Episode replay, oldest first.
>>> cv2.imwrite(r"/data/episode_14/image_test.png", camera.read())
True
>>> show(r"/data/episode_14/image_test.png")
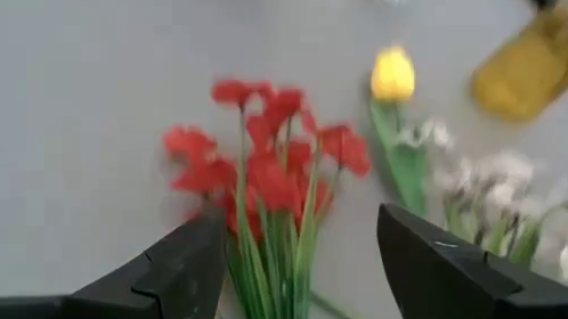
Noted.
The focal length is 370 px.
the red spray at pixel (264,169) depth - 208 millimeters
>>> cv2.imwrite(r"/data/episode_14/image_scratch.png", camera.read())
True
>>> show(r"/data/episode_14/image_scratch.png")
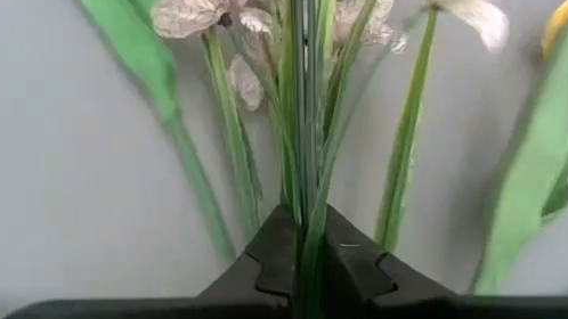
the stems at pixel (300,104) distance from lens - 107 millimeters
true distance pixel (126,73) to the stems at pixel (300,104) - 73 millimeters
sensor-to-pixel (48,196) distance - 123 millimeters
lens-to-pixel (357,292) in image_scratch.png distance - 61 millimeters
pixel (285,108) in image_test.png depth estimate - 219 millimeters
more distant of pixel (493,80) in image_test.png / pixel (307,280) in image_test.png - pixel (493,80) in image_test.png
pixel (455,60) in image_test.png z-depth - 365 millimeters
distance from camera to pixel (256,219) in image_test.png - 205 millimeters
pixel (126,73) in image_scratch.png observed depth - 137 millimeters
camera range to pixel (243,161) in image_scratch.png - 127 millimeters
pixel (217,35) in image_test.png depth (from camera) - 306 millimeters
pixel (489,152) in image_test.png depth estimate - 312 millimeters
